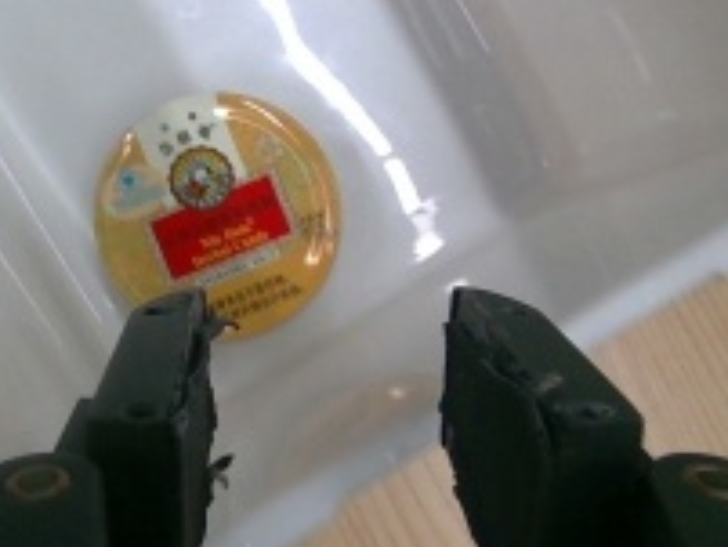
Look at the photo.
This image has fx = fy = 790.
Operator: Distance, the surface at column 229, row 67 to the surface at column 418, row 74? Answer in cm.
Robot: 5.9cm
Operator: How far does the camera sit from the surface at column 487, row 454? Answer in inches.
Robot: 3.5in
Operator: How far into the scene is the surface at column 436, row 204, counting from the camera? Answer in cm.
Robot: 25.3cm
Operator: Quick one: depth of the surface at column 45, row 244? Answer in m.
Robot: 0.234m
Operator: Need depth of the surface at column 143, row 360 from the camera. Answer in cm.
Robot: 8.6cm
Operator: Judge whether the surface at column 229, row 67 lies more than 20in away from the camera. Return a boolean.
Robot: false
